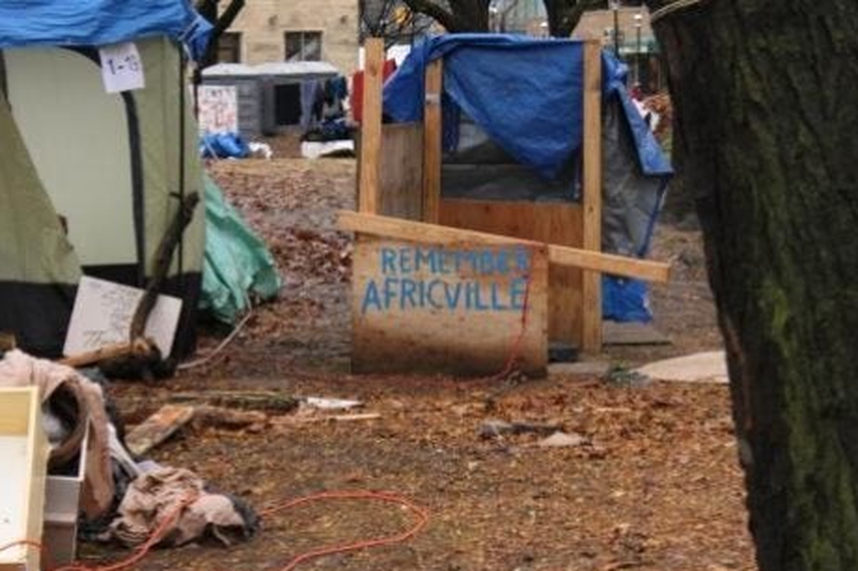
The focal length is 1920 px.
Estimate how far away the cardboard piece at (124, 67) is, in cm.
1142.2
